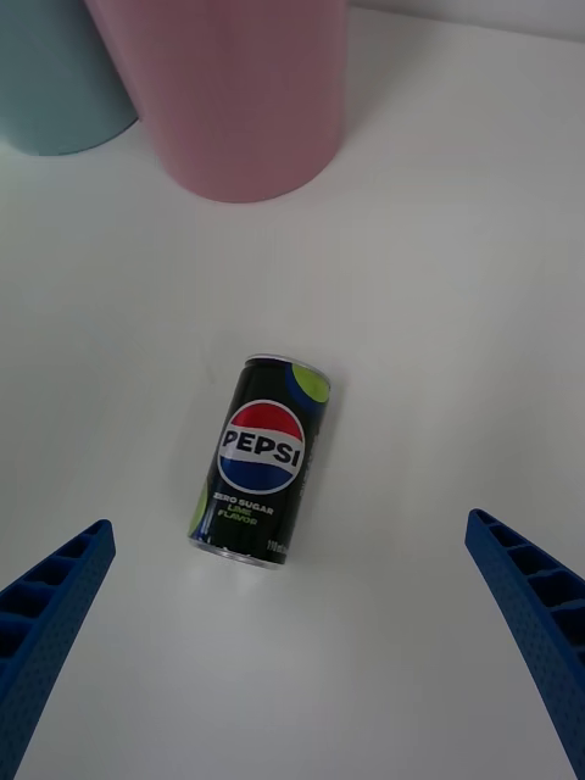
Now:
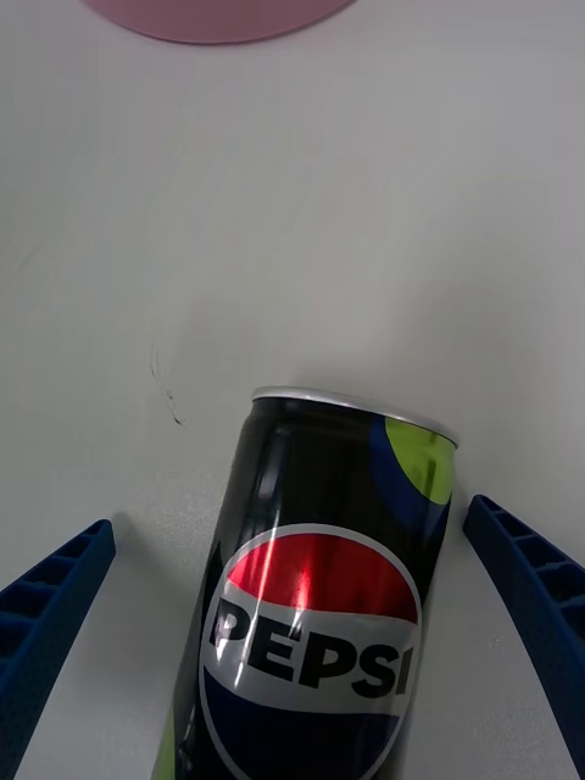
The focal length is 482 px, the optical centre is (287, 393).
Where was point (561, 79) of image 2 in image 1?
[412, 225]
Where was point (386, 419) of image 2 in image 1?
[293, 365]
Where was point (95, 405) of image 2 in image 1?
[173, 376]
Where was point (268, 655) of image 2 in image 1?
[243, 444]
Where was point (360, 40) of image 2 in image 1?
[313, 204]
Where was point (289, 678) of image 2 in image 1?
[250, 451]
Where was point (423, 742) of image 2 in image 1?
[319, 530]
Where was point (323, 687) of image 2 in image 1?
[262, 454]
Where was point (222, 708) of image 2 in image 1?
[225, 464]
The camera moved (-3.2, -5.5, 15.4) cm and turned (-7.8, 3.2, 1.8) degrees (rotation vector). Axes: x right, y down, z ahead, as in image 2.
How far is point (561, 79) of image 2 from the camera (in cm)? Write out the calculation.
In image 1: (412, 225)
Lens distortion: small
With the camera's turn undone = (412, 225) rotated by (7.8, -3.2, -1.8) degrees = (384, 146)
Parallax in x = 384 - 561 = -177 px
Pixels from centre = 384 - 287 = 97 px
Depth = (focal length · move right - pixels from centre · move ahead) / parallax = (482 · (-3.2) - 97 · 15.4) / (-177) = (-1542.4 - 1493.8) / (-177) = -3036.2 / (-177) = 17.2 cm
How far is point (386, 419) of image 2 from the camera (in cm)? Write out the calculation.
In image 1: (293, 365)
Lens distortion: small
With the camera's turn undone = (293, 365) rotated by (7.8, -3.2, -1.8) degrees = (264, 298)
Parallax in x = 264 - 386 = -122 px
Pixels from centre = 264 - 287 = -23 px
Depth = (focal length · move right - pixels from centre · move ahead) / parallax = (482 · (-3.2) - (-23) · 15.4) / (-122) = (-1542.4 - (-354.2)) / (-122) = -1188.2 / (-122) = 9.7 cm
